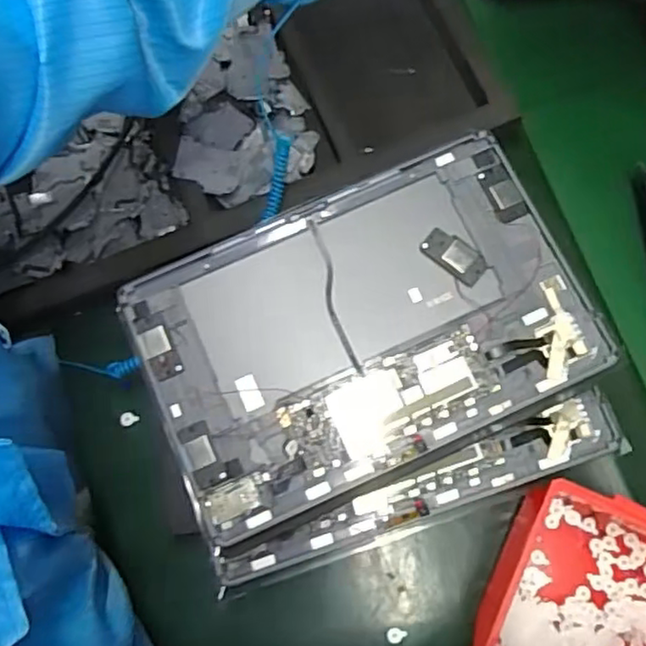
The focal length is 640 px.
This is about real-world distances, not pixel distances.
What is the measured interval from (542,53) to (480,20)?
5.9 cm

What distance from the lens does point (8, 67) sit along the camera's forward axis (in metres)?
0.275

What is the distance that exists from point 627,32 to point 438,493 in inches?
15.00

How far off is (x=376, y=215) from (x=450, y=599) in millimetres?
256

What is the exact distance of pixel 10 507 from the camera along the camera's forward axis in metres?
0.246

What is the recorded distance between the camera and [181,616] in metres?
0.434

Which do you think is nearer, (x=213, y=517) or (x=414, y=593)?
(x=213, y=517)

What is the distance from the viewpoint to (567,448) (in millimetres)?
391

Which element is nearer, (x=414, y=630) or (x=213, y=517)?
(x=213, y=517)

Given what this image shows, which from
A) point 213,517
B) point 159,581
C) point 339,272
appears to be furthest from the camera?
point 159,581

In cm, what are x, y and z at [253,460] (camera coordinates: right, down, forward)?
(-4.0, 8.0, 36.9)

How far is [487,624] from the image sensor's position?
37.4cm

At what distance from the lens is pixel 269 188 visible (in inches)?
18.33

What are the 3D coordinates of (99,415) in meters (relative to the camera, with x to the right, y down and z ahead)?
(-0.160, 0.067, 0.459)

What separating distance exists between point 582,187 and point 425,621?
333mm

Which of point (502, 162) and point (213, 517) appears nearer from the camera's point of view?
point (213, 517)

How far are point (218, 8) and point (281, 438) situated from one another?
0.785 ft

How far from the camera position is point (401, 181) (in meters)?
0.407

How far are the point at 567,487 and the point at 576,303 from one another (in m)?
0.108

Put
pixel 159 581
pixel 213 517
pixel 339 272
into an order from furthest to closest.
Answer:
pixel 159 581 → pixel 339 272 → pixel 213 517

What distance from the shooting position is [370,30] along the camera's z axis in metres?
0.506

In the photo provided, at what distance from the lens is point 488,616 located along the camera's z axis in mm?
377

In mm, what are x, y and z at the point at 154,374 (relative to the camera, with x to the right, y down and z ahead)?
(-101, 31, 382)
